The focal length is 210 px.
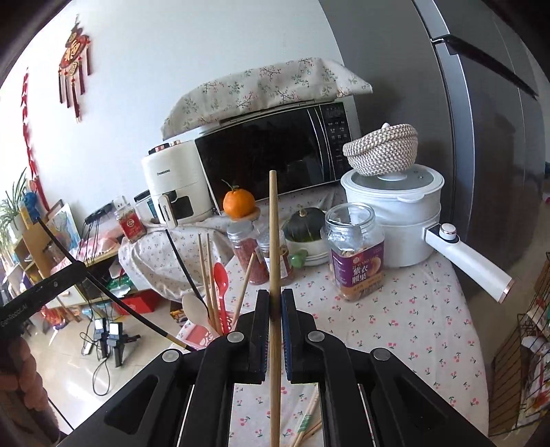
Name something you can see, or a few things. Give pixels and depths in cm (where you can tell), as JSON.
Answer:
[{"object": "white electric pot", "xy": [395, 220], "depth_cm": 34.1}, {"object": "table", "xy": [395, 330], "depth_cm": 29.4}, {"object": "wooden chopstick", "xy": [273, 241], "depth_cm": 15.2}, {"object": "clear nut jar", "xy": [356, 251]}]

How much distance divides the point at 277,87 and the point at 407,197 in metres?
0.428

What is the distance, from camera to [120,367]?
660 mm

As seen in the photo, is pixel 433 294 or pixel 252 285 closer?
pixel 433 294

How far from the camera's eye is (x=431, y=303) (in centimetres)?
30.5

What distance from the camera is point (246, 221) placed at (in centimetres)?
45.1

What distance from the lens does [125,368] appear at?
65.5 cm

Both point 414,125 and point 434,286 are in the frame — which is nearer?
point 434,286

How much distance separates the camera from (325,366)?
5.9cm

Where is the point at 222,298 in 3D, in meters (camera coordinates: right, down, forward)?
(-0.080, 0.085, 0.303)

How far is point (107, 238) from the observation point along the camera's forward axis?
78.0 centimetres

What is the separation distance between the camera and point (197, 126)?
0.471 metres

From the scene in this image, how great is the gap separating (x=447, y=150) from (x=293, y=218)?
0.442 metres

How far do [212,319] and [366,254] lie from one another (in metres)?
0.271

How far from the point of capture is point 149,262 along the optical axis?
0.698 meters

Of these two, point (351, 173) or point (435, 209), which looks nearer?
point (435, 209)

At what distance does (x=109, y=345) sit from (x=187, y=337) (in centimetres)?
83.2

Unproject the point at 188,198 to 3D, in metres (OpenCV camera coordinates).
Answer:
(-0.299, -0.147, 0.666)
